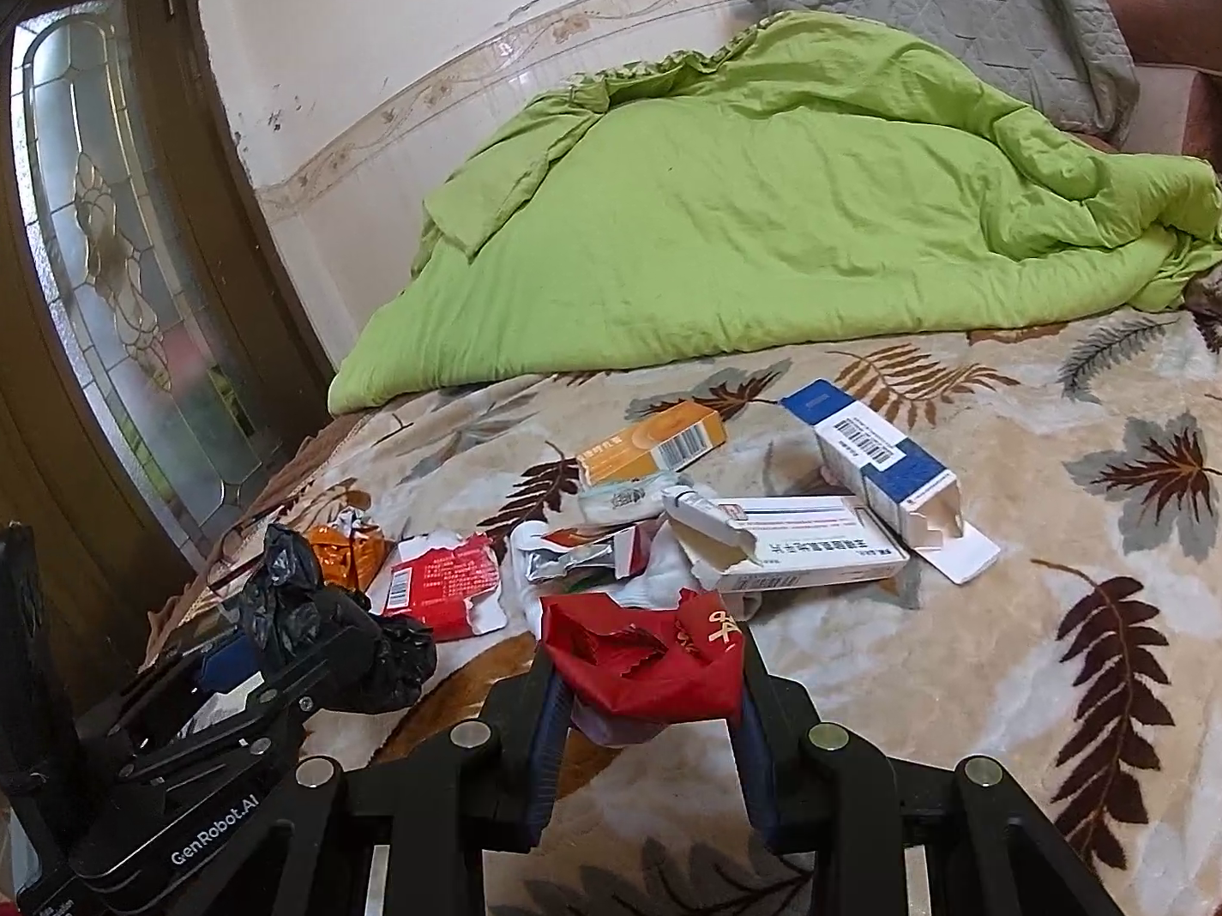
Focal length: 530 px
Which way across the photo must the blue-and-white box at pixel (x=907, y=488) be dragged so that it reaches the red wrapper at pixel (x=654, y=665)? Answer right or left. left
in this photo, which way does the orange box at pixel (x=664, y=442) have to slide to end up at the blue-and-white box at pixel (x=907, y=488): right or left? right
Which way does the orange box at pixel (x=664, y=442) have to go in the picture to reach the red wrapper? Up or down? down
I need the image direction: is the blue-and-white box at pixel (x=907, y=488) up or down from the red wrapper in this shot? up
